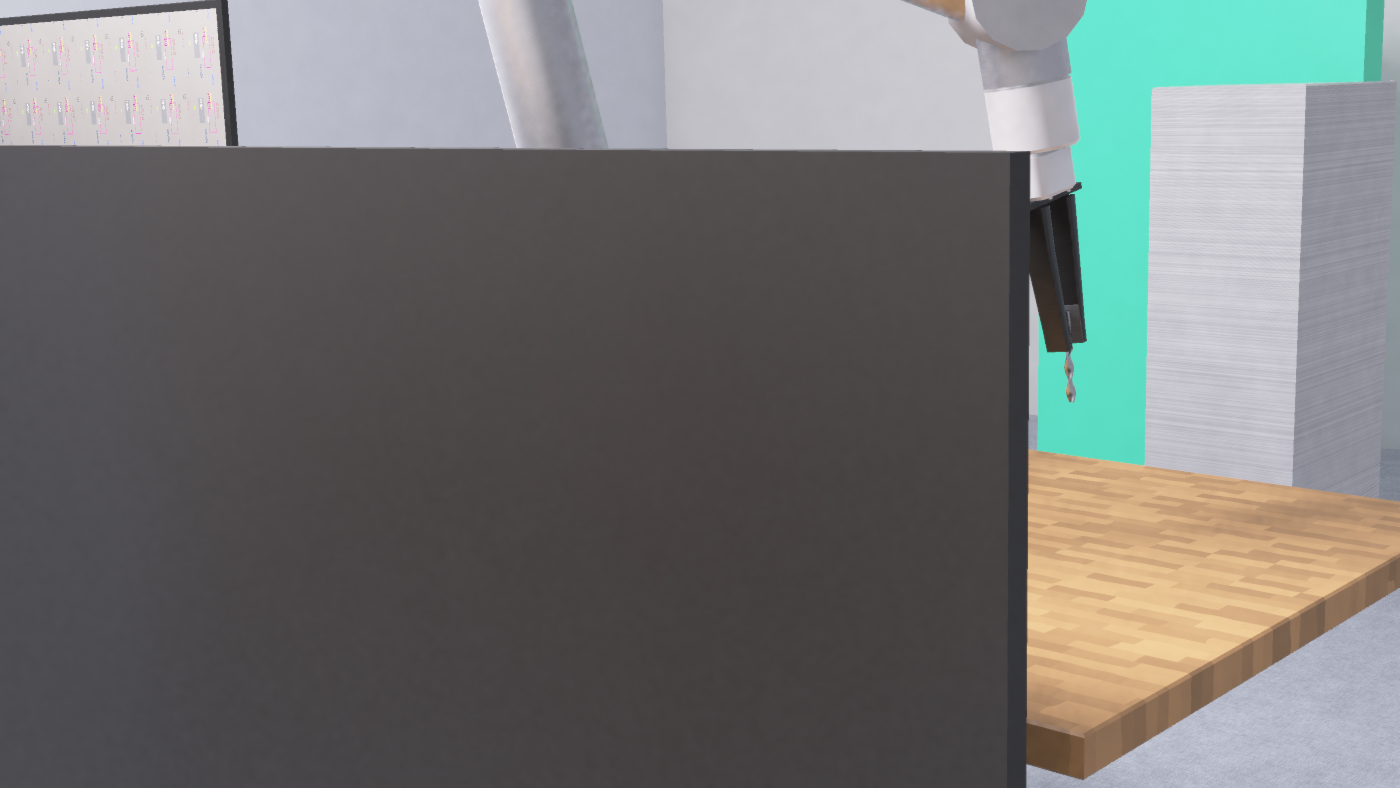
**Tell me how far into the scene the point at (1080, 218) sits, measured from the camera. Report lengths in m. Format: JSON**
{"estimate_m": 3.83}

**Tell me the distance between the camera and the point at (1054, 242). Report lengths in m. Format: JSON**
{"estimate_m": 1.42}

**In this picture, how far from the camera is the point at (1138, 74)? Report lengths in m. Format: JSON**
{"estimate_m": 3.68}

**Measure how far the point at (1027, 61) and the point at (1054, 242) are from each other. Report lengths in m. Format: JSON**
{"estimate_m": 0.16}

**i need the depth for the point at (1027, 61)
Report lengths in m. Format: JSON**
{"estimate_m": 1.34}

